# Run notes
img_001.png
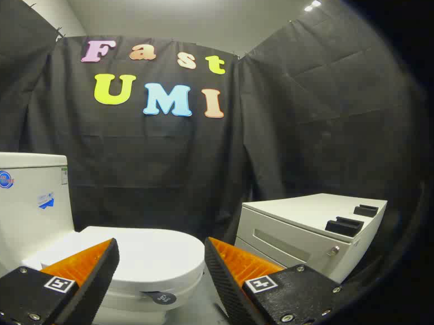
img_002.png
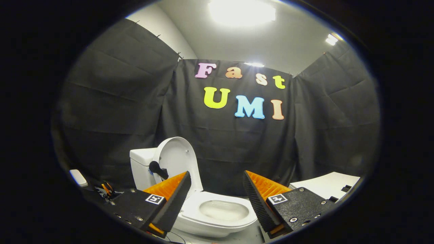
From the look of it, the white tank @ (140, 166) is 12.3 inches from the camera.
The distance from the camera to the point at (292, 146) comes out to 41.9 inches.
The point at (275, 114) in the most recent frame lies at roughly 46.1 inches from the camera.
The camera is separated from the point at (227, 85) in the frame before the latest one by 54.5 inches.
